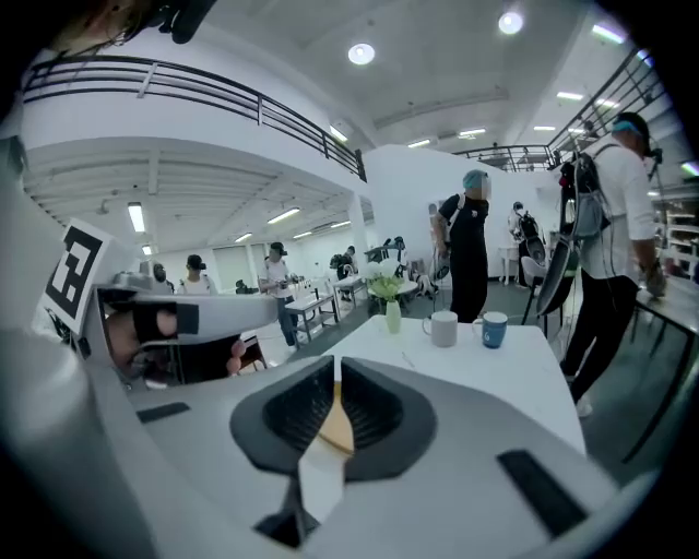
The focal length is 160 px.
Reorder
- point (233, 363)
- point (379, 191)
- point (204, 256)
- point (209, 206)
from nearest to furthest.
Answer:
point (233, 363), point (209, 206), point (379, 191), point (204, 256)

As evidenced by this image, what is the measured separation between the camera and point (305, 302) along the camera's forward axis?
7.732 ft

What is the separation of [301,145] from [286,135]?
0.31m

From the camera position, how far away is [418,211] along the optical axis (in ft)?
11.16

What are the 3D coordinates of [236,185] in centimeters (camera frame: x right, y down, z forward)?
(-175.1, -157.4, 228.7)

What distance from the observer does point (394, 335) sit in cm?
57.9

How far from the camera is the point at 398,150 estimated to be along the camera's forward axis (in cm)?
330.7

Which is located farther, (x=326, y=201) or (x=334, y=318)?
(x=326, y=201)

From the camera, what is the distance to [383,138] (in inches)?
172.01

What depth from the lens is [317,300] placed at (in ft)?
7.75

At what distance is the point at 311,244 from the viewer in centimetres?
561.9

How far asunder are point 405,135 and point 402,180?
233.8cm

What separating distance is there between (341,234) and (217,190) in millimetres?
3734

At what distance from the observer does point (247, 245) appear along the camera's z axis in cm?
507.0

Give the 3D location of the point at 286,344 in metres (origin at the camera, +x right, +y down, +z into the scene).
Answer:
(-0.902, 1.112, 2.585)

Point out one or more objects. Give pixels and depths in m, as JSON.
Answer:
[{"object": "container", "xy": [336, 429], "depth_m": 0.256}]

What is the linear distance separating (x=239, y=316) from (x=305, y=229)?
5635 millimetres

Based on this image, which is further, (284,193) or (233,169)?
(284,193)
